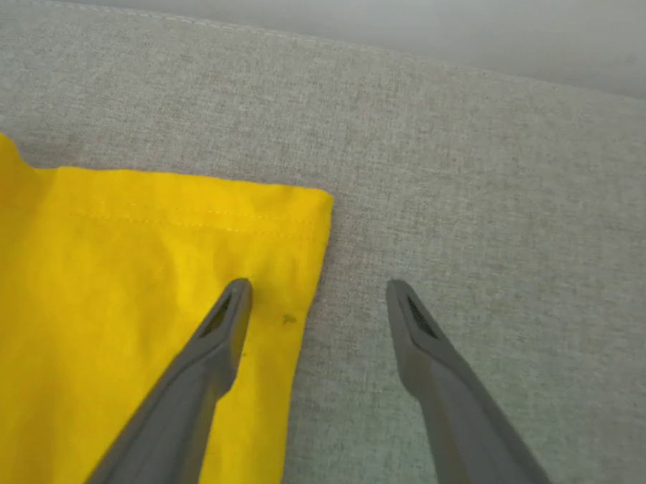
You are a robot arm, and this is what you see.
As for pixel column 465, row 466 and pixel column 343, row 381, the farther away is pixel column 343, row 381.
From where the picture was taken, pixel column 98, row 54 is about 14.8 cm away.
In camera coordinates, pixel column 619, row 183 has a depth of 14.2 cm.
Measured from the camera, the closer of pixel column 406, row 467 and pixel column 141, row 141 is pixel column 406, row 467.
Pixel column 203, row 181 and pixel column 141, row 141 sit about 3.3 cm from each other.
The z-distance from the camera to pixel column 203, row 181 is 12.9 cm.
